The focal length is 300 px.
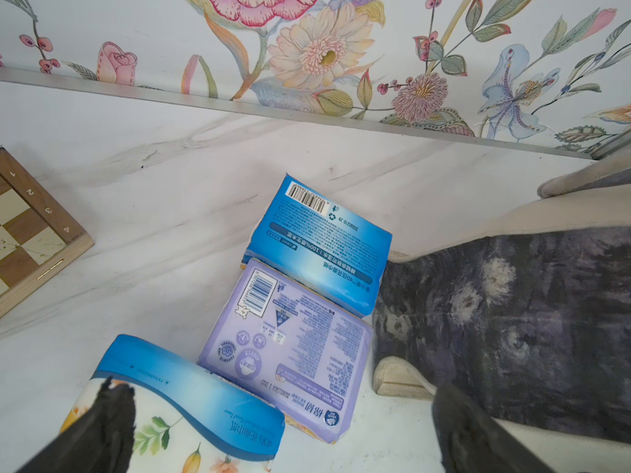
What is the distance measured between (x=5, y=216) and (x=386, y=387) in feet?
1.293

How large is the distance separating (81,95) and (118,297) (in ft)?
0.812

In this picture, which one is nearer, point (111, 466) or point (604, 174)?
point (111, 466)

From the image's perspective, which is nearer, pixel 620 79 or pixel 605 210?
pixel 605 210

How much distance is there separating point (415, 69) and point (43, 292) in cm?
52.9

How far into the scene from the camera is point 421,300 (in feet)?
1.085

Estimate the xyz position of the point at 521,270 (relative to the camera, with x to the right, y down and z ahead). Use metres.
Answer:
(0.154, 0.024, 0.249)

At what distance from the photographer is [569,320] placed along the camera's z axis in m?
0.216

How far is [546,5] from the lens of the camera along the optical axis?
414 millimetres

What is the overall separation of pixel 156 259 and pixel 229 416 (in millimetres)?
176

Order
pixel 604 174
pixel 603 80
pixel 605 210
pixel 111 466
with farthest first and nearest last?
pixel 603 80, pixel 604 174, pixel 605 210, pixel 111 466

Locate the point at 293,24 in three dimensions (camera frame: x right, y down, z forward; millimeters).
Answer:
(-30, -247, 372)

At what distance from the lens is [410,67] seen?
0.459 meters

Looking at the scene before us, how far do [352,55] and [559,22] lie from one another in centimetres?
27.7

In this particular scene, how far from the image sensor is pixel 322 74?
439mm

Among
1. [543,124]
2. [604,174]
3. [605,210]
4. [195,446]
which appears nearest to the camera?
[195,446]

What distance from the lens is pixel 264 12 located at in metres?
0.354

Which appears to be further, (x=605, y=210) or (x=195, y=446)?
(x=605, y=210)

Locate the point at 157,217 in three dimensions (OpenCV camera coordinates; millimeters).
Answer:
(-177, -20, 321)

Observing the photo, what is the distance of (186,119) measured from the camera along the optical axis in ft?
1.252

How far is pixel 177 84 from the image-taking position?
40.9 cm

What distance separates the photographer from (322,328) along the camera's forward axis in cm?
28.0

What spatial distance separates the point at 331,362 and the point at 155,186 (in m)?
0.260
